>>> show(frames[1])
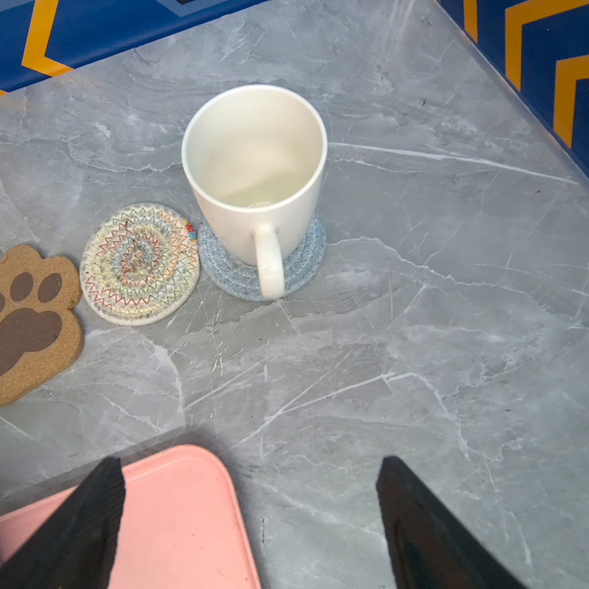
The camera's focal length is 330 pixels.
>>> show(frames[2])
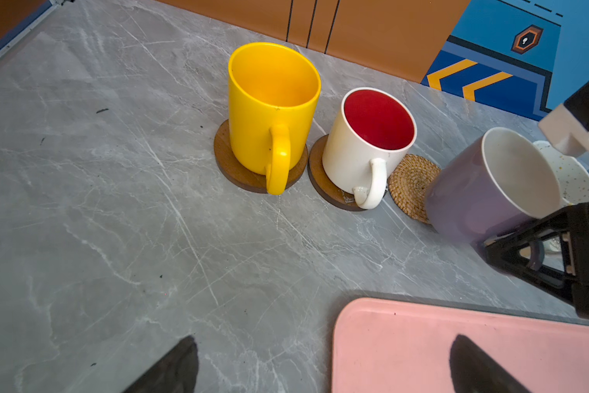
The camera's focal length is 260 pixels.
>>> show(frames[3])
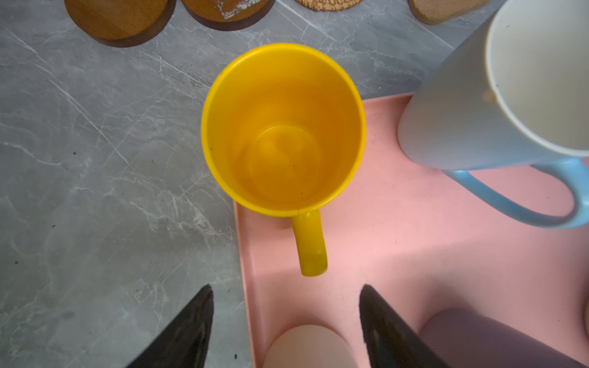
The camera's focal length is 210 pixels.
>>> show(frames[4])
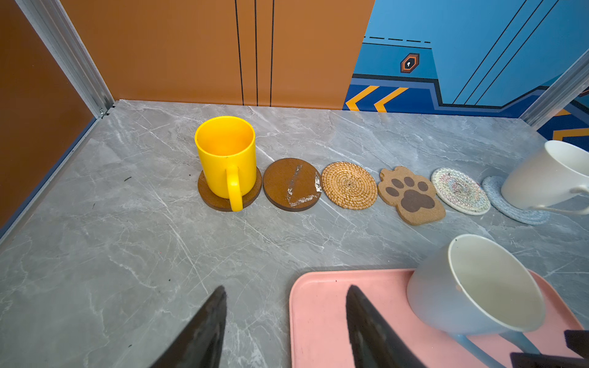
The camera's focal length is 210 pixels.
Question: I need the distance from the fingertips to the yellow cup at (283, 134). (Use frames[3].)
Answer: 13.4 cm

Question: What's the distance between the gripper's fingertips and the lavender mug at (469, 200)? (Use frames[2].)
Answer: 20.7 cm

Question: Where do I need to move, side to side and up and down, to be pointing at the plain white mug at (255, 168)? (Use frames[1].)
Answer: Right 0.3 cm and up 5.0 cm

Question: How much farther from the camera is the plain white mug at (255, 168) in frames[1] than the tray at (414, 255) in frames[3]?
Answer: 4.9 cm

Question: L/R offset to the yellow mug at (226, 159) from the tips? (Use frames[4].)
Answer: Left 7.4 cm

